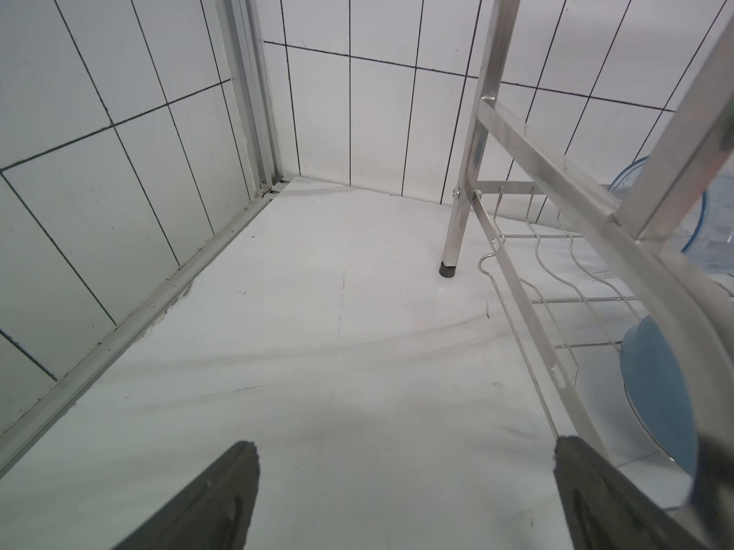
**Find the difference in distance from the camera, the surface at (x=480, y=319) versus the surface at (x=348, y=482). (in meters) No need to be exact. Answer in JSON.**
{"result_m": 0.08}

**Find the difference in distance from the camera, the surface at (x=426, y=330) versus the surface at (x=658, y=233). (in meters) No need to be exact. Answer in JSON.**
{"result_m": 0.16}

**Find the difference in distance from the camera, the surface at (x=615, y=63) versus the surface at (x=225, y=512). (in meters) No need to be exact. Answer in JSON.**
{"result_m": 0.21}

